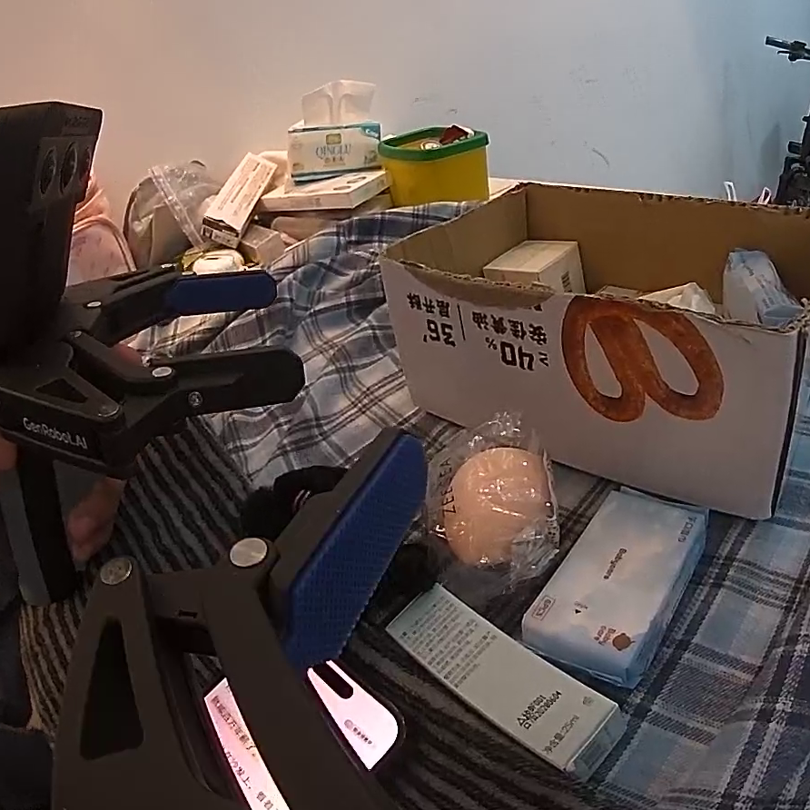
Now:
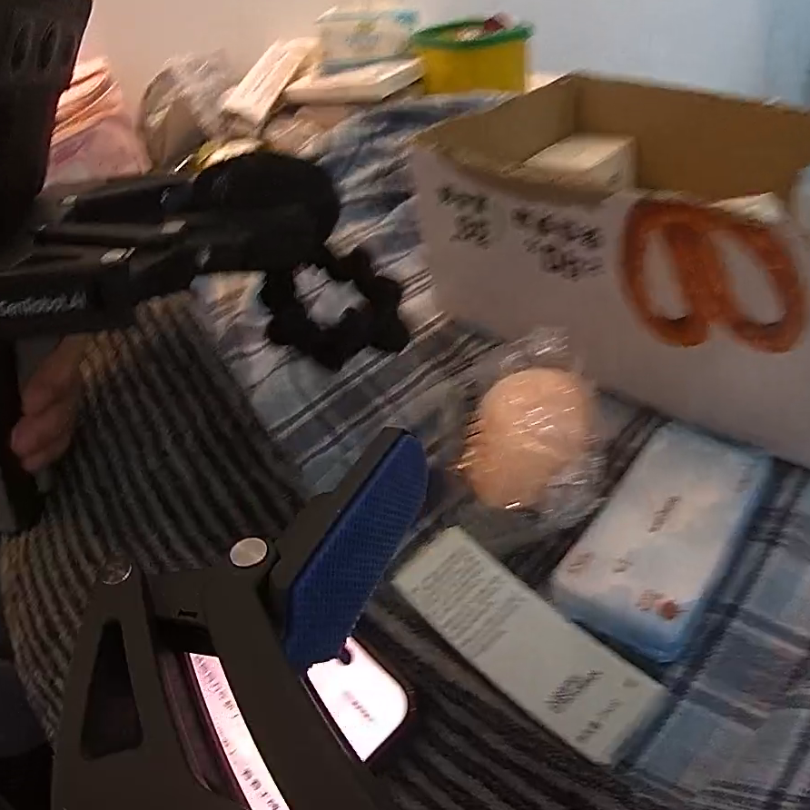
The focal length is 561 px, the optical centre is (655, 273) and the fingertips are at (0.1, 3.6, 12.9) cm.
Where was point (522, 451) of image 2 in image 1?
[489, 514]
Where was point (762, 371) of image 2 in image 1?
[690, 438]
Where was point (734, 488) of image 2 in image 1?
[676, 539]
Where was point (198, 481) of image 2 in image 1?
[207, 552]
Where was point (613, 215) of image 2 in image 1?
[554, 313]
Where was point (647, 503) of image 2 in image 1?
[599, 555]
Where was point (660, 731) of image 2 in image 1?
[625, 750]
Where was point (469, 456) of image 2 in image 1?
[446, 522]
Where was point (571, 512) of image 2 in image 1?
[533, 564]
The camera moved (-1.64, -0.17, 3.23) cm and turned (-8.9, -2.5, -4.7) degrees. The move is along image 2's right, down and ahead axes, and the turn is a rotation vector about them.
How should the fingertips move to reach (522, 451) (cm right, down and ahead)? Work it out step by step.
Same point in image 1: (489, 514)
Lens distortion: too large to triangulate
Estimated depth ≈ 15.8 cm
Right of the camera ≈ -4.0 cm
Down from the camera ≈ 5.3 cm
Offset = (right, down, depth) - fingertips = (-4.0, 5.3, 15.8) - (0.1, 3.6, 12.9) = (-4.1, 1.7, 2.9) cm
Would closing now pinch that exact spot? no
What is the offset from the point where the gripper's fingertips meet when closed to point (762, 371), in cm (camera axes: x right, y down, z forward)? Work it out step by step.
Same point in image 1: (690, 438)
Lens distortion: small
Corrected for the turn = (690, 438) rotated by (8.9, 2.5, 4.7) degrees = (703, 350)
Parallax in x = 703 - 762 = -59 px
Pixels from centre = 703 - 655 = 48 px
Depth = (focal length × move right - pixels from centre × move ahead) / parallax = (561 × (-1.64) - 48 × 3.23) / (-59) = (-920.04 - 155.04) / (-59) = -1075.08 / (-59) = 18.2 cm
Right of the camera = (x - centre x) × depth / focal length = (762 - 655) × 18.2 / 561 = 3.5 cm
Down from the camera = (y - centre y) × depth / focal length = (371 - 273) × 18.2 / 561 = 3.2 cm
Offset = (right, down, depth) - fingertips = (3.5, 3.2, 18.2) - (0.1, 3.6, 12.9) = (3.4, -0.4, 5.3) cm
Would closing now pinch that exact spot? no
